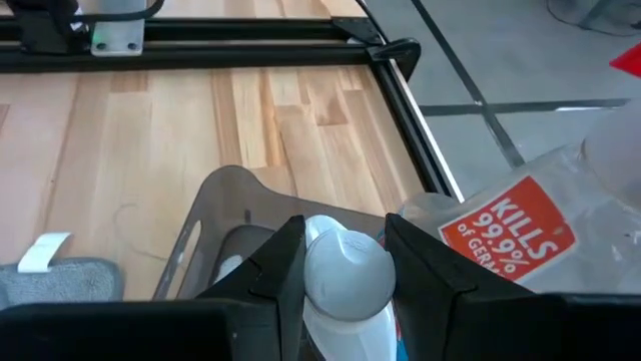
* **the spot at pixel <113, 291> distance from viewpoint:** 24.4 centimetres
* **depth excess of the spot at pixel <362, 98> over the spot at pixel <34, 229>:** 14.3 centimetres
* **depth to the spot at pixel <382, 182>:** 34.5 centimetres
* **distance from camera to the spot at pixel <404, 244>:** 8.3 centimetres
* **the spot at pixel <530, 42> z distance from camera:** 228.5 centimetres
* **the spot at pixel <508, 93> range from camera:** 192.3 centimetres
